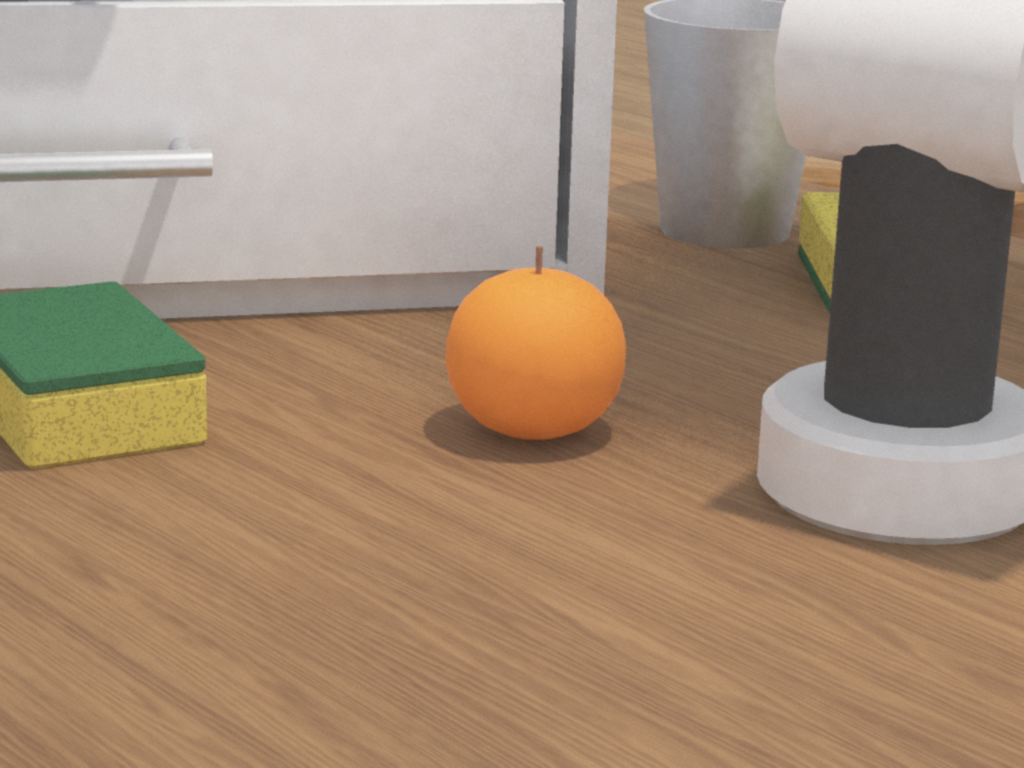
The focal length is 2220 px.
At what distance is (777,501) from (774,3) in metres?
0.417

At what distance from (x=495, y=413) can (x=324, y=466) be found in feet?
0.211

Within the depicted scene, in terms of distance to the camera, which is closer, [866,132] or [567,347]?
[866,132]

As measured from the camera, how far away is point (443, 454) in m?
0.803

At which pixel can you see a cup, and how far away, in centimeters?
[719,123], 104.9 centimeters

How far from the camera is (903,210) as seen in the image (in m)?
0.720

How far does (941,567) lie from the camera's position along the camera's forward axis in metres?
0.720

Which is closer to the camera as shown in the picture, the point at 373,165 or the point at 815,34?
the point at 815,34

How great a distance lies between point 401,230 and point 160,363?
185 mm

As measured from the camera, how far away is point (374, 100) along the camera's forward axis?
3.028 ft

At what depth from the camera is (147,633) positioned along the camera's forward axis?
25.87 inches

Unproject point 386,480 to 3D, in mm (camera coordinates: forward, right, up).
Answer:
(778, -44, -34)

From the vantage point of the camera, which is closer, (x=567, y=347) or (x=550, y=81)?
(x=567, y=347)

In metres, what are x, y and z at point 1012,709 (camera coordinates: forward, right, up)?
(0.627, 0.141, -0.092)

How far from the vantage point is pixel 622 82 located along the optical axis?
5444 millimetres

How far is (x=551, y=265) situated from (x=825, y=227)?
129 mm

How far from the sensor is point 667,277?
40.38 inches

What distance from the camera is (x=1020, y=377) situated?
904mm
